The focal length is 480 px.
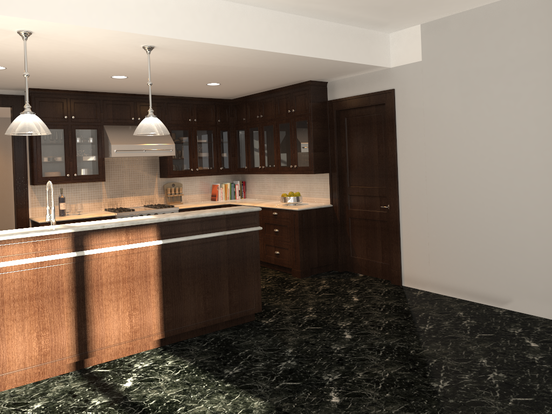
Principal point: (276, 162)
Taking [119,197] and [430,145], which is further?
[119,197]

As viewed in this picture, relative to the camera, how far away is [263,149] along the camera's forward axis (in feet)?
23.9

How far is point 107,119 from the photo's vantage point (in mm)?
6701

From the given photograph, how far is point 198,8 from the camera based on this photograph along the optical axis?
4134 millimetres

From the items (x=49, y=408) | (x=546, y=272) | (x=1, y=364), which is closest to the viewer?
(x=49, y=408)

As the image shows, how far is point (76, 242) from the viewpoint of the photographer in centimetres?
357

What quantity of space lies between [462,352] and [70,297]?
9.83ft

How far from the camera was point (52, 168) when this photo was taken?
6.26 metres

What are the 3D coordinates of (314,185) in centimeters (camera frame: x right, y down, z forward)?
(55, 33, 683)

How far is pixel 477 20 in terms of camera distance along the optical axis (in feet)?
15.7

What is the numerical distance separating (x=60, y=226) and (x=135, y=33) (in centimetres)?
162

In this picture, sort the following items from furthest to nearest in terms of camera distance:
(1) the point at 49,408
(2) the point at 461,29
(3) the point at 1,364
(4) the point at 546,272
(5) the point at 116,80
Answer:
1. (5) the point at 116,80
2. (2) the point at 461,29
3. (4) the point at 546,272
4. (3) the point at 1,364
5. (1) the point at 49,408

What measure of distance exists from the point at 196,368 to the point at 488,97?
3.66 meters

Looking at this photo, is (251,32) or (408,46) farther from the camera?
(408,46)

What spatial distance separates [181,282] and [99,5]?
92.0 inches

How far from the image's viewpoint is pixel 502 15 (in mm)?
4578

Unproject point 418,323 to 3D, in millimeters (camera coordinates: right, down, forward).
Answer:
(1298, 1473, 4350)

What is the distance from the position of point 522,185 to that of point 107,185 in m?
5.40

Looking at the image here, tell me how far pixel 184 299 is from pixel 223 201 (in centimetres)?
362

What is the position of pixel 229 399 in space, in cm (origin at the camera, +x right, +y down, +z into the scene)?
(-30, 154, 308)

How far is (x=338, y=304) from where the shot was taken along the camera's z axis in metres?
5.01

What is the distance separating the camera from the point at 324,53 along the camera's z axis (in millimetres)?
5028

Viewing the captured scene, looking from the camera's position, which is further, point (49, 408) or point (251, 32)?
point (251, 32)
